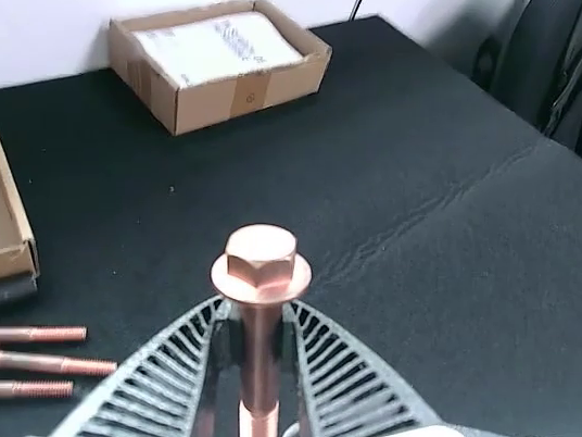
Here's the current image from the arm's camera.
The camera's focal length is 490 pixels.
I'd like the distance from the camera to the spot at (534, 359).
It's roughly 41 centimeters from the lens.
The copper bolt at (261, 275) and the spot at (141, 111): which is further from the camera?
I think the spot at (141, 111).
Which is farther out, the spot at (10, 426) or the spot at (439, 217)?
The spot at (439, 217), I'd say.
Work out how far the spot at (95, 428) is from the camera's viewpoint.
8 centimeters, roughly.
